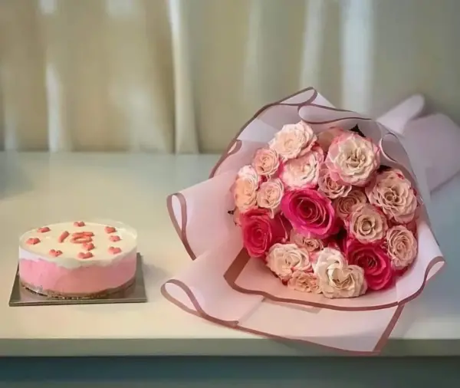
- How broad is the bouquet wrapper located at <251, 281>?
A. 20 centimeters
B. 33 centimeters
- B
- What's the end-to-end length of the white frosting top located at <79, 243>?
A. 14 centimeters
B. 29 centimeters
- A
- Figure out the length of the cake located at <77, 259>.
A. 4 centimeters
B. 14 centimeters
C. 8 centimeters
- B
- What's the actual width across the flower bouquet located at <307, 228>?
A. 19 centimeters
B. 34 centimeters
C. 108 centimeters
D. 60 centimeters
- B
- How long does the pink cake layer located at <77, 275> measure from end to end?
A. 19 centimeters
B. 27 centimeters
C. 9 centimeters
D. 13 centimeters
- D
